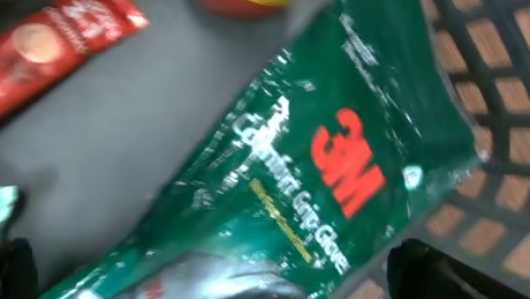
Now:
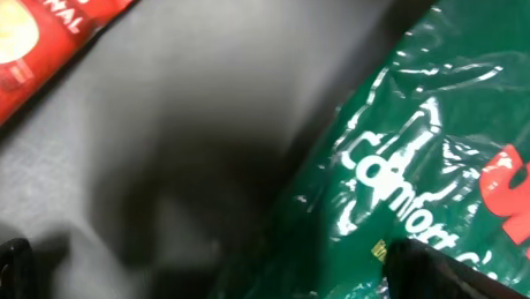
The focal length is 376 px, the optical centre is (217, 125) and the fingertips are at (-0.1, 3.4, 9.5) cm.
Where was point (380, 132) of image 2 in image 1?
[255, 113]
